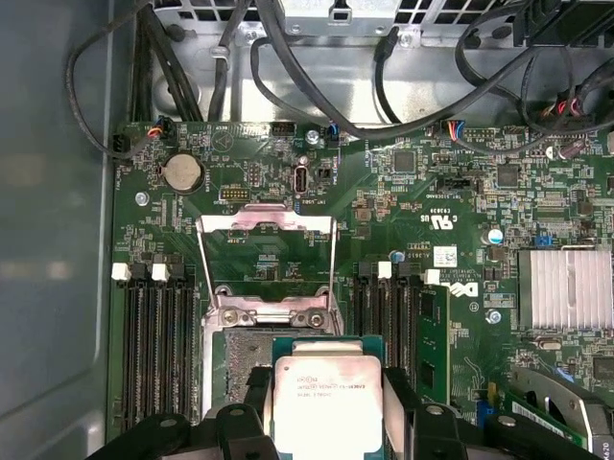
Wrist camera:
Depth comparison between the cpu cover at x=266, y=215 and the spot at x=307, y=363: which is farther? The cpu cover at x=266, y=215
How far into the scene is the spot at x=146, y=128, counting from the camera? ~213 millimeters
What distance is the spot at x=593, y=251 from the camera at? ~200 millimeters
what is distance of the spot at x=132, y=194 to the camera ~211 millimeters
Q: distance between the spot at x=132, y=194 and the cpu cover at x=266, y=215? ~76 millimeters
From where this photo was taken, how far away is the spot at x=49, y=425? ~163 millimeters
